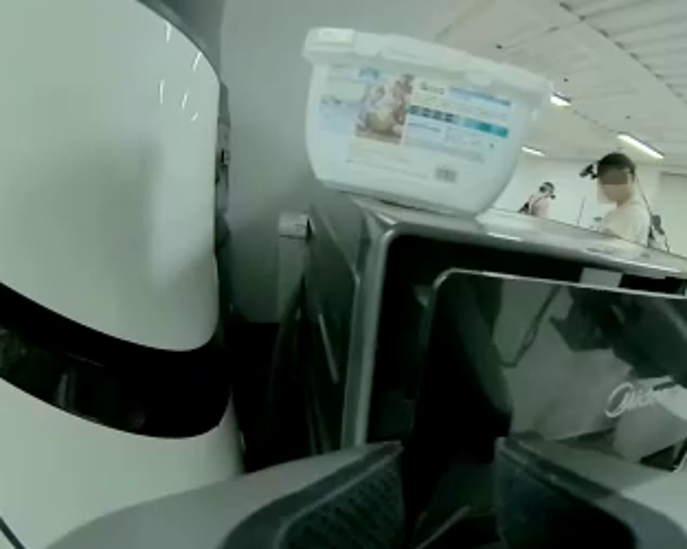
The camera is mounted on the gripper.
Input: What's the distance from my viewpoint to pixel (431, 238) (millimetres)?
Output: 125
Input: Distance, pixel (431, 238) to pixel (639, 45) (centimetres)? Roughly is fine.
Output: 340
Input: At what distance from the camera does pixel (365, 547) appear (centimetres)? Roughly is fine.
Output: 8
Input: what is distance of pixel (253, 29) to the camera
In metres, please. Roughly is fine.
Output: 1.20
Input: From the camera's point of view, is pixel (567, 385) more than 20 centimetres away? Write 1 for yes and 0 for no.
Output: 0
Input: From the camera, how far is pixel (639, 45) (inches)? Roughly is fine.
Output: 67
